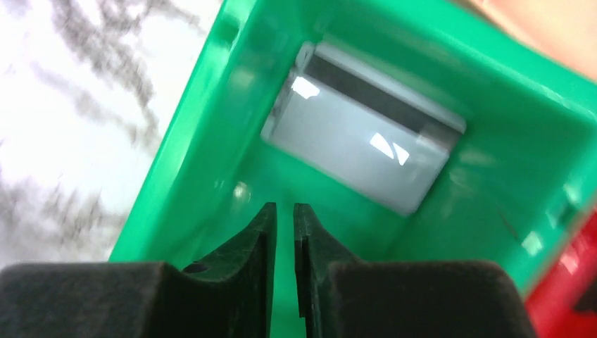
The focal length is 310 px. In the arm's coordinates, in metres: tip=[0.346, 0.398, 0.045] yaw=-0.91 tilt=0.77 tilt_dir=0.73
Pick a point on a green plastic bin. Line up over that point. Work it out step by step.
Green plastic bin: at (508, 197)
Going straight down, the gripper lands at: (290, 199)
Gap right in the picture ≈ 0.087 m
Gap up in the picture ≈ 0.012 m
Picture right, in the arm's axes = (cos(yaw), sin(yaw)) = (cos(-0.91), sin(-0.91)) = (0.614, -0.790)
Picture up, in the arm's axes = (-sin(yaw), cos(yaw)) = (0.790, 0.614)
Move = gap right × picture right + gap up × picture up = 0.087 × (0.614, -0.790) + 0.012 × (0.790, 0.614) = (0.063, -0.061) m
Target = tip + move = (0.346, 0.398) + (0.063, -0.061) = (0.409, 0.337) m
Length of the move = √(0.063² + (-0.061)²) = 0.088 m
Lined up already (within 0.02 m)? 0.088 ≥ 0.02, so no
